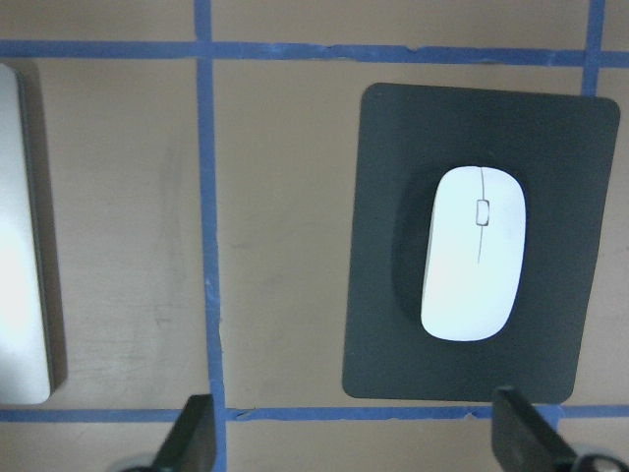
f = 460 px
State whether the mouse appears left or right of the gripper.
Right.
what's the forward distance to the mouse from the fingertips along the approach axis
12 cm.
vertical offset, wrist-cam image, gripper line to the mouse
Up: 3 cm.
